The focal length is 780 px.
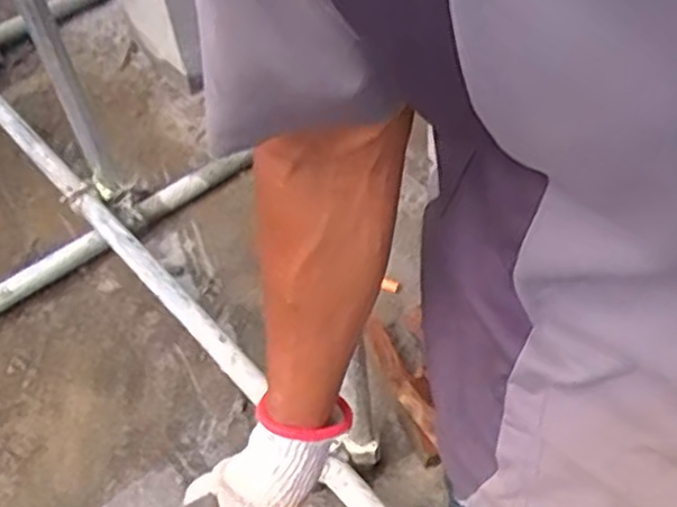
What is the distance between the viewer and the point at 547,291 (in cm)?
42.4

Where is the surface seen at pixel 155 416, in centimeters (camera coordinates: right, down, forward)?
(-33.9, 30.6, 142.1)

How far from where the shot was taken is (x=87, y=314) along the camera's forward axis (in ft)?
5.25

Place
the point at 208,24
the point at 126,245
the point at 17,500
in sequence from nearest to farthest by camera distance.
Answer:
the point at 208,24 → the point at 17,500 → the point at 126,245

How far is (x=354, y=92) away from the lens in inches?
13.27

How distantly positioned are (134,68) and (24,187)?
45.7 centimetres

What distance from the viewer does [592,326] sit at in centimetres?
42.5

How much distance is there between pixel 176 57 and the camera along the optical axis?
1.96 m

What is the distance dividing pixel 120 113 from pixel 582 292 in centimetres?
176.9

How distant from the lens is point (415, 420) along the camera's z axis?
1298 millimetres

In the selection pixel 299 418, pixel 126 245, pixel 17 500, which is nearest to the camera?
pixel 299 418

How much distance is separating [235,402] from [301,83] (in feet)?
3.82

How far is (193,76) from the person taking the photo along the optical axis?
1962 millimetres

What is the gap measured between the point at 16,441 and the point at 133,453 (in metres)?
0.22

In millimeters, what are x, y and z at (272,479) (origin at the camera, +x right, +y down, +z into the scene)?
(-44, 150, 498)

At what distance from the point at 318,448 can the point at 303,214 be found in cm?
17.7

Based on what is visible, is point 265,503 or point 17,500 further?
point 17,500

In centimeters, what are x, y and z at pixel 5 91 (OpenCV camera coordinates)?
(-85.1, -39.9, 210.7)

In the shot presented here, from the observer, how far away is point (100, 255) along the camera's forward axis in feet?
5.55

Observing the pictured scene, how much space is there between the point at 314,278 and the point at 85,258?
4.413 feet

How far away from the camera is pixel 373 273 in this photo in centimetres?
45.0

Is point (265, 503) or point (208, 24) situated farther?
point (265, 503)

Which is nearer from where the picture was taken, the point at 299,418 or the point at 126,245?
the point at 299,418
